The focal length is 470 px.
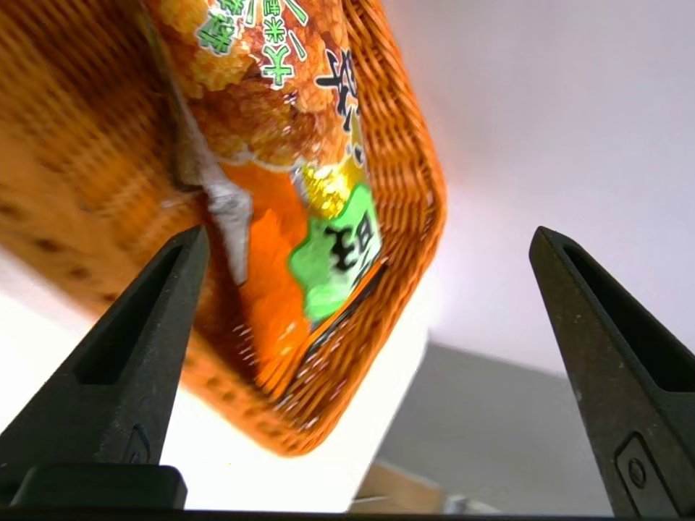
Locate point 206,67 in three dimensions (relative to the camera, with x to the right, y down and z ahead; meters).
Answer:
(-0.051, -0.070, 0.169)

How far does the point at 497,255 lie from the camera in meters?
0.361

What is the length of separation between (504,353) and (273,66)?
0.382m

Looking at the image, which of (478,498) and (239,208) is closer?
(239,208)

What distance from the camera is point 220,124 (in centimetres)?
18.9

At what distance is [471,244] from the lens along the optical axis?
36.4 cm

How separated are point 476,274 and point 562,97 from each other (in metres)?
0.170

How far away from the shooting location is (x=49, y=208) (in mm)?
139

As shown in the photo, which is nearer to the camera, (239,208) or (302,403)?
(239,208)

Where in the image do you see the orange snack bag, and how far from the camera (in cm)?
(272, 94), 17.8 cm

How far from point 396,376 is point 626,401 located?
0.393 metres

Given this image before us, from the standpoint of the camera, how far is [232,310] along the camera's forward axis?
24.9 cm

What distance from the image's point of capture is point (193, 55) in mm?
166

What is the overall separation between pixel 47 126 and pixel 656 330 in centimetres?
22.1

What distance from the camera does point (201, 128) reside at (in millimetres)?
196

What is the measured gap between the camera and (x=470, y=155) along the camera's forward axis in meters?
0.300

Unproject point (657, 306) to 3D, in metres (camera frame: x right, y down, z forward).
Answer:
(0.211, 0.031, 0.327)

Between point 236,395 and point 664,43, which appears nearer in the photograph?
point 236,395
